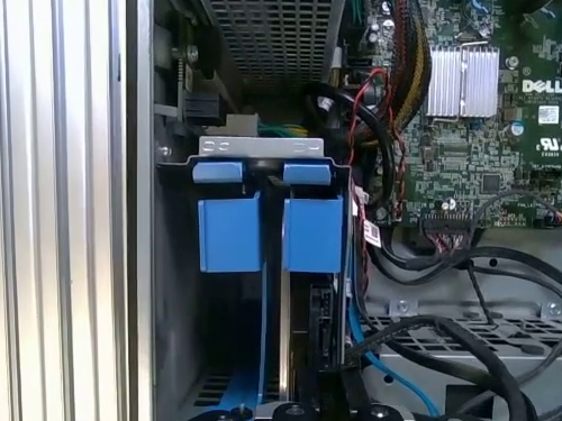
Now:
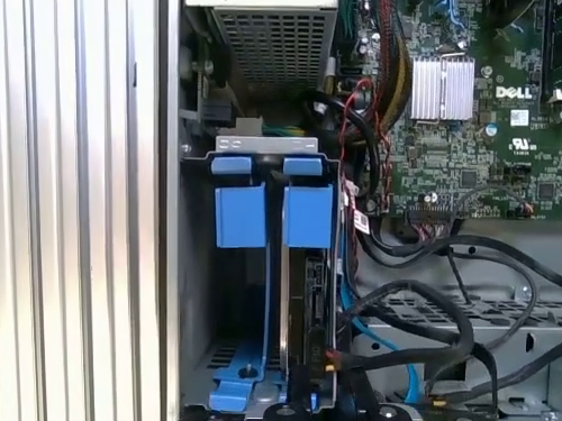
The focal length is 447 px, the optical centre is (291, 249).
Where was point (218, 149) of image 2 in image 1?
[202, 153]
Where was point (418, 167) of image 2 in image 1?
[434, 171]
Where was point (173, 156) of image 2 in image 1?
[145, 161]
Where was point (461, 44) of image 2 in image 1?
[483, 31]
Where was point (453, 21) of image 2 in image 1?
[475, 6]
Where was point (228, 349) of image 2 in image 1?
[220, 379]
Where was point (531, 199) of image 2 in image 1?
[561, 206]
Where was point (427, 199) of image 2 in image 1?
[445, 206]
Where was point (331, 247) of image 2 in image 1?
[340, 270]
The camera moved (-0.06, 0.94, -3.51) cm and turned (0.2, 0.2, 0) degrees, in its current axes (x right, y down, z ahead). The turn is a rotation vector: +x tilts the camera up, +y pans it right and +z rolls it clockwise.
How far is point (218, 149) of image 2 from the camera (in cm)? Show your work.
Match in image 1: (202, 153)
Lens distortion: small
Corrected for the turn = (202, 153) rotated by (-0.2, -0.2, 0) degrees = (200, 155)
Shift in x = 200 - 218 = -18 px
Pixels from centre = 200 - 291 = -91 px
Depth = (focal length × move right - pixels from centre × move ahead) / shift = (447 × (-0.06) - (-91) × (-3.51)) / (-18) = (-26.82 - 319.41) / (-18) = -346.23 / (-18) = 19.2 cm
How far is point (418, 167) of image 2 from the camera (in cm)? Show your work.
Match in image 1: (434, 171)
Lens distortion: small
Corrected for the turn = (434, 171) rotated by (-0.2, -0.2, 0) degrees = (432, 173)
Shift in x = 432 - 418 = 14 px
Pixels from centre = 432 - 291 = 141 px
Depth = (focal length × move right - pixels from centre × move ahead) / shift = (447 × (-0.06) - 141 × (-3.51)) / 14 = (-26.82 - (-494.91)) / 14 = 468.09 / 14 = 33.4 cm
